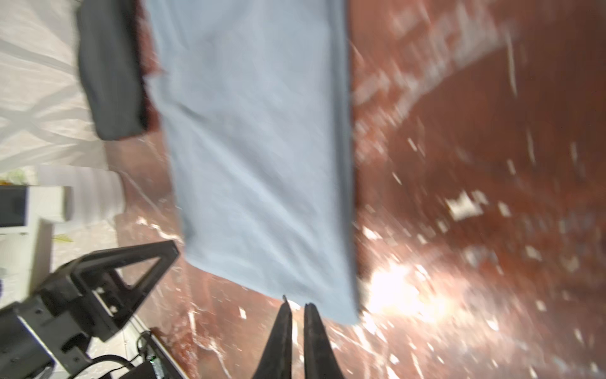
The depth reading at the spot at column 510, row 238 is 95 mm.
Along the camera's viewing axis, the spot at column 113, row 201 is 446 mm out.
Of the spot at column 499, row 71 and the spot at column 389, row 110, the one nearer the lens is the spot at column 499, row 71.
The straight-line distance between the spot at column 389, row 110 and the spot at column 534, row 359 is 127 mm.
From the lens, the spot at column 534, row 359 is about 95 mm away.
